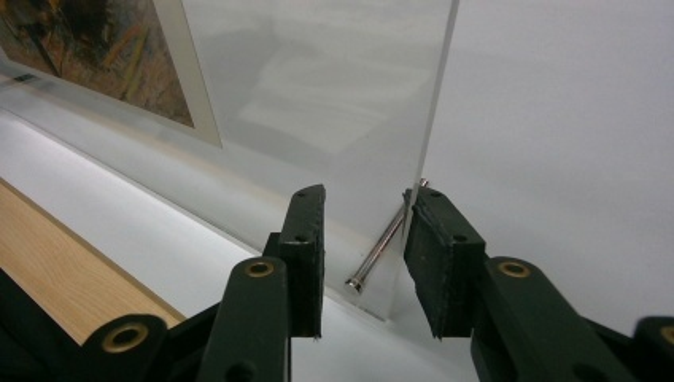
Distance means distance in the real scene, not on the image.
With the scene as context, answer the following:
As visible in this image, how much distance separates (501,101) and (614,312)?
0.385ft

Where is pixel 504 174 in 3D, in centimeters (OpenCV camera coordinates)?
(8.1, -0.8, 16.6)

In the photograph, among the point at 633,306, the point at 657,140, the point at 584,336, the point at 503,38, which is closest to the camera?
the point at 584,336

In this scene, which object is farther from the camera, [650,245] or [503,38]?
[503,38]

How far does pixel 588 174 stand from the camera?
15.9 centimetres

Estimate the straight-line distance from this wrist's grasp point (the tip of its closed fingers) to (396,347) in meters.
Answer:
0.069

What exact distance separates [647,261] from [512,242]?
48 millimetres

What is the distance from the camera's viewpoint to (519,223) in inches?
5.91

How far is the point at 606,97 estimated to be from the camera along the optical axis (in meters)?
0.184

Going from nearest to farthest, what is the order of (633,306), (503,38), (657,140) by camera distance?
(633,306) → (657,140) → (503,38)

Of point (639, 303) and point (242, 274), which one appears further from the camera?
point (639, 303)

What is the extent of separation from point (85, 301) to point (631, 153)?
0.914 ft

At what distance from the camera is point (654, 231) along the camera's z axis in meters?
0.139

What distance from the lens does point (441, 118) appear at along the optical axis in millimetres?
193

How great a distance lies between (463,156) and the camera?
0.175m

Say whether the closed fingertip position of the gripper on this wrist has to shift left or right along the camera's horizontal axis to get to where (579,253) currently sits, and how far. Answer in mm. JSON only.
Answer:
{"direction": "right", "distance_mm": 90}

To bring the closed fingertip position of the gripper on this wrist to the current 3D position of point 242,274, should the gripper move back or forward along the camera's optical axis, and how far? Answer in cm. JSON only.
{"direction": "back", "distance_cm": 4.5}

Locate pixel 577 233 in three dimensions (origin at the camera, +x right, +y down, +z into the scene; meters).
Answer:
(0.101, 0.018, 0.144)

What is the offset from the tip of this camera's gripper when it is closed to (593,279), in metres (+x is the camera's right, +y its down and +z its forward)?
(0.091, 0.028, 0.021)

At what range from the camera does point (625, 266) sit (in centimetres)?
13.4

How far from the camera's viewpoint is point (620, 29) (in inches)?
8.45

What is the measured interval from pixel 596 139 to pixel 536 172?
38mm

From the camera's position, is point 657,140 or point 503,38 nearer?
point 657,140

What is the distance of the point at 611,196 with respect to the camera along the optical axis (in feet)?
0.495

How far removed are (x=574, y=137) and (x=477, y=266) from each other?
14.0 cm

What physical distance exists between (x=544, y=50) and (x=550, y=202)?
116mm

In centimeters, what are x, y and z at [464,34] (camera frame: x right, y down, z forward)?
(8.8, -10.7, 23.5)
